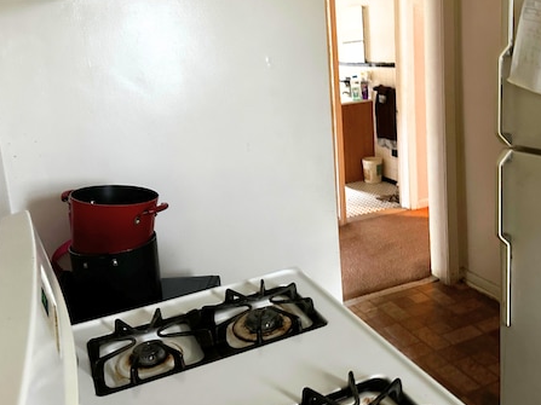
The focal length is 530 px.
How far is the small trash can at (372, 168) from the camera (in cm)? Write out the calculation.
Opposite edges: (372, 156), (372, 183)
Real size ≈ 26.6 cm
Size in pixels = 183 - 156 = 27 px
Distance = focal length · real size / size in pixels = 530 · 26.6 / 27 = 522.1 cm
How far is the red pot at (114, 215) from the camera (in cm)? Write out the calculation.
Opposite edges: (68, 215), (168, 206)
Real size ≈ 24.8 cm
Size in pixels = √((168 - 68)² + (215 - 206)²) = 100 px
Distance = focal length · real size / size in pixels = 530 · 24.8 / 100 = 131.4 cm
